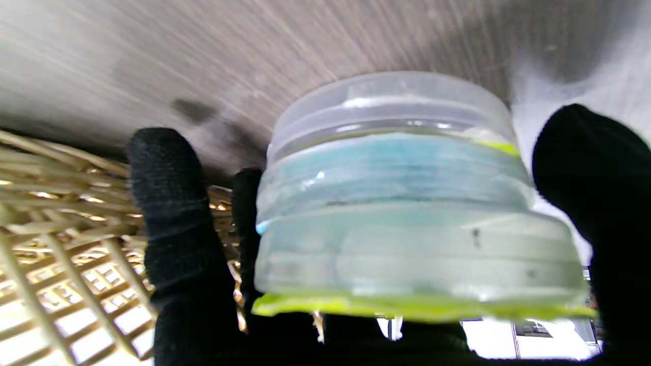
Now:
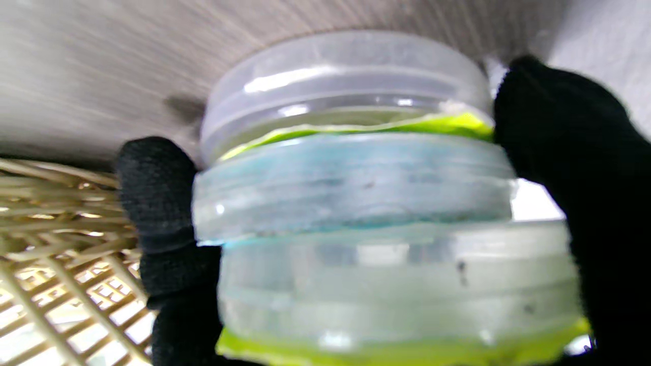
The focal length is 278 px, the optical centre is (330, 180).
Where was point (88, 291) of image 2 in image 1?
[83, 274]
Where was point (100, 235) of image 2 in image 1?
[103, 219]
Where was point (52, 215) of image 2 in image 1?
[56, 195]
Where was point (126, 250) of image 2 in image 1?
[127, 236]
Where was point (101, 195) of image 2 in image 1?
[109, 182]
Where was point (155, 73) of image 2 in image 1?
[190, 58]
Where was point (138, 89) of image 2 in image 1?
[169, 73]
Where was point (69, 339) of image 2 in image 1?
[56, 321]
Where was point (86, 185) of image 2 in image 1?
[94, 171]
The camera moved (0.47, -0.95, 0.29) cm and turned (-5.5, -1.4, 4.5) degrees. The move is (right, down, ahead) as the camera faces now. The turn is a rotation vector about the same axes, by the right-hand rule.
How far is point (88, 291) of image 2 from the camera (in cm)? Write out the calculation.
Same point in image 1: (83, 274)
Lens distortion: small
With the camera's turn undone = (83, 274) rotated by (5.5, 1.4, -4.5) degrees = (109, 261)
Disparity in y = 261 - 291 = -30 px
Pixels from centre = 261 - 180 = 81 px
Depth = (focal length * move down - pixels from centre * move ahead) / disparity = (278 * (-0.95) - 81 * 0.29) / (-30) = (-264.1 - 23.49) / (-30) = -287.59 / (-30) = 9.6 cm
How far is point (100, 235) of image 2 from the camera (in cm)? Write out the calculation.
Same point in image 1: (103, 219)
Lens distortion: small
With the camera's turn undone = (103, 219) rotated by (5.5, 1.4, -4.5) degrees = (119, 208)
Disparity in y = 208 - 235 = -27 px
Pixels from centre = 208 - 180 = 28 px
Depth = (focal length * move down - pixels from centre * move ahead) / disparity = (278 * (-0.95) - 28 * 0.29) / (-27) = (-264.1 - 8.12) / (-27) = -272.22 / (-27) = 10.1 cm
